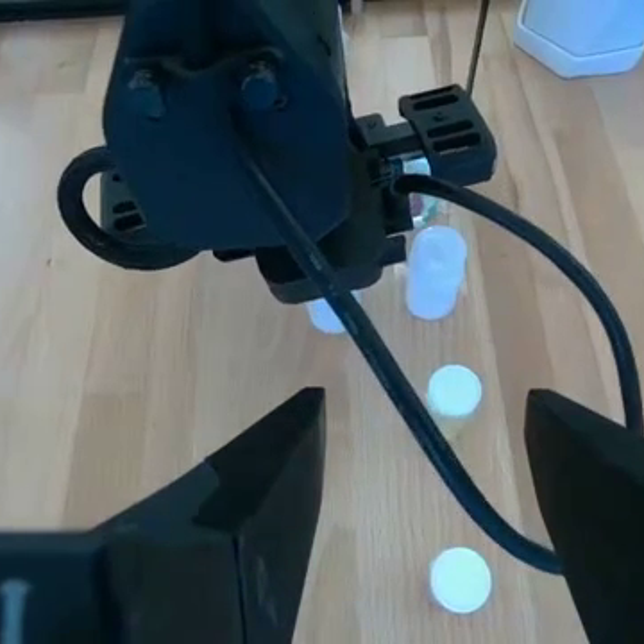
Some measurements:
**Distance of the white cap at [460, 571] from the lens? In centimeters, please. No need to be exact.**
The white cap at [460, 571] sits about 25 cm away.

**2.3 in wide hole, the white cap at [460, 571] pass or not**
Yes

